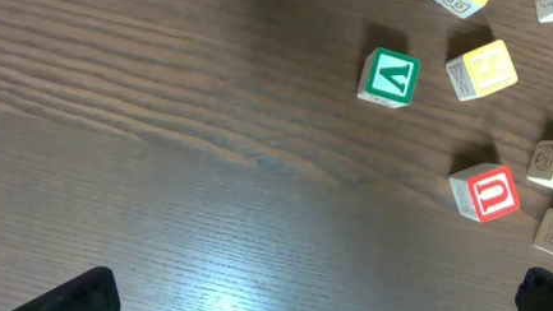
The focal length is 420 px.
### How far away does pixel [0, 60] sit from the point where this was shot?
roughly 289 mm

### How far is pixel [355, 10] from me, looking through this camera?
roughly 284 mm

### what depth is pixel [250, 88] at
roughly 287 mm

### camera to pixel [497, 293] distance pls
roughly 290 mm

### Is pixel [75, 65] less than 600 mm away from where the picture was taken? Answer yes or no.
yes

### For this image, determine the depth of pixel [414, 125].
roughly 286 mm

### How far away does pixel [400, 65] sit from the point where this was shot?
roughly 255 mm

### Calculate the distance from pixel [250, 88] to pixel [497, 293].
roughly 231 mm

